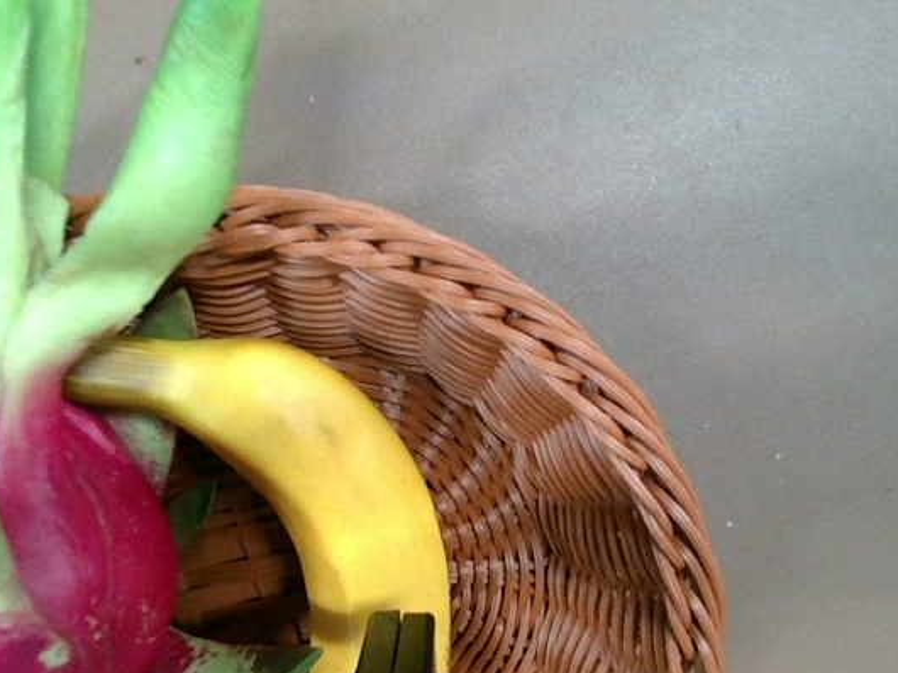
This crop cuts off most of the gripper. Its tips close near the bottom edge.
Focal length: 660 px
Input: Determine if the wicker basket located at x=576, y=492 is positioned left of the end effector.
1) Yes
2) No
Output: 2)
Input: If I want the jaws centered on the wicker basket located at x=576, y=492 vertically in the wrist view, how far up or down do I go?
1) up: 3.3 centimetres
2) down: 3.3 centimetres
Output: 1)
Input: Needed: the hand-frame displacement taking the fingertips to the yellow banana located at x=315, y=468.
1) left: 1.7 centimetres, down: 4.9 centimetres, back: 1.6 centimetres
2) left: 1.7 centimetres, up: 4.9 centimetres, back: 1.6 centimetres
Output: 2)
Input: What is the Euclidean distance from the gripper fingertips to the magenta dragon fruit located at x=16, y=561?
1) 78.8 centimetres
2) 38.2 centimetres
3) 9.0 centimetres
4) 18.5 centimetres
Output: 3)
Input: In the direction the gripper is pointing, how far off is the wicker basket located at x=576, y=492?
Output: 2.7 centimetres.
